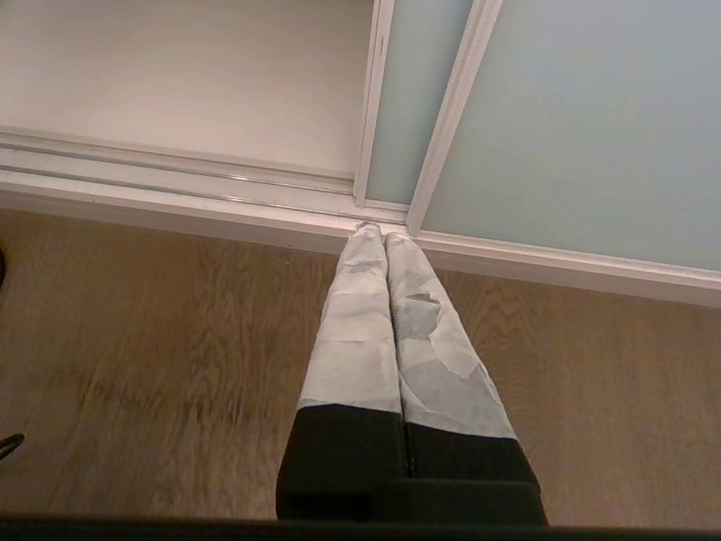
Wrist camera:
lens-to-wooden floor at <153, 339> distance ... 72.1 cm
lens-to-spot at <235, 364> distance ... 71.7 cm
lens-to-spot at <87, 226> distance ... 79.3 cm
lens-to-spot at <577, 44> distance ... 44.7 cm
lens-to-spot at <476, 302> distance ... 80.3 cm
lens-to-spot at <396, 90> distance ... 55.5 cm
